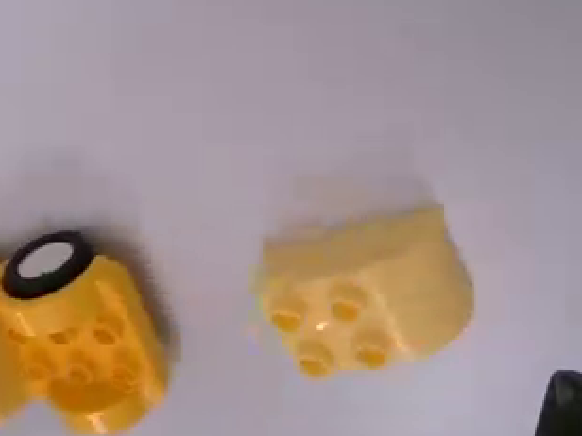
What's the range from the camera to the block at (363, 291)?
18.4 centimetres
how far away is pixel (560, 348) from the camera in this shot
20.6 centimetres
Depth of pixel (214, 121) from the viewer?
18.6 centimetres
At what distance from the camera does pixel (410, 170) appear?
18.3 centimetres
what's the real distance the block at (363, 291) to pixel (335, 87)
4.9 centimetres
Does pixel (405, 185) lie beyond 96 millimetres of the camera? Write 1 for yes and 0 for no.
1
